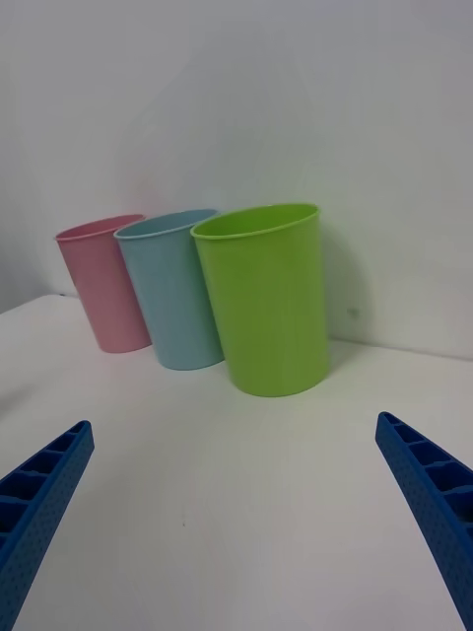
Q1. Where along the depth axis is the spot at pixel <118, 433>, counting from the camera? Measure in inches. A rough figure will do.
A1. ~20 inches

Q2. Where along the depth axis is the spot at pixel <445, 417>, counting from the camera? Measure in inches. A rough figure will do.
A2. ~17 inches

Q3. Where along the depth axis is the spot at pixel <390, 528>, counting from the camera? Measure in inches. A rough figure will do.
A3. ~13 inches

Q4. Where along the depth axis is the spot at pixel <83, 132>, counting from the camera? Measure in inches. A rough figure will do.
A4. ~30 inches

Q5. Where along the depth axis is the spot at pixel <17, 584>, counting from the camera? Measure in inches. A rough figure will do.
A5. ~4 inches

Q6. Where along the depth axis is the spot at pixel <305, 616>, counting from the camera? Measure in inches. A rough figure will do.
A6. ~11 inches

